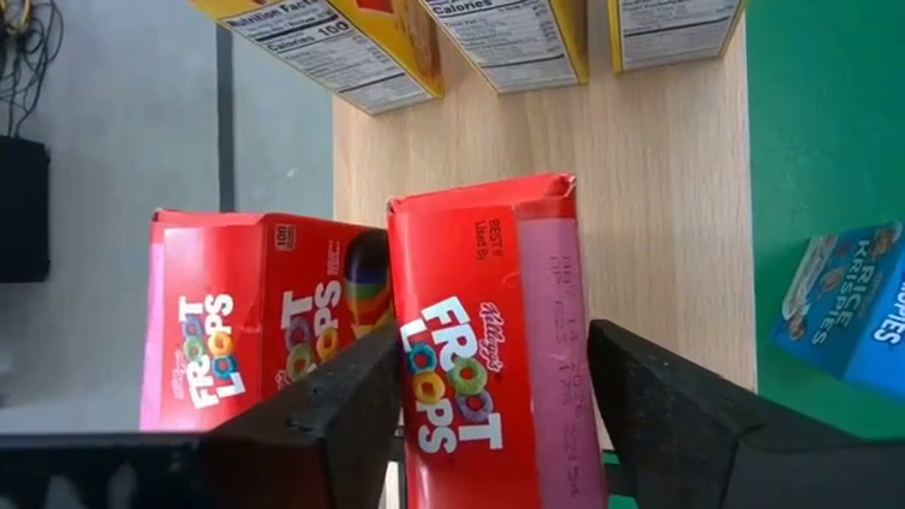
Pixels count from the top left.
<question>What is the distance between the camera and the yellow box at [519, 37] (metres)?</question>
<answer>Approx. 0.16 m.</answer>
<question>From the tips of the fingers, how far is it to the blue box at [840, 324] (metres)?</question>
<answer>Approx. 0.19 m.</answer>
<question>Sighting down the gripper, is the yellow box at [519, 37] within 0.036 m of that line? (yes/no)</question>
<answer>No.</answer>
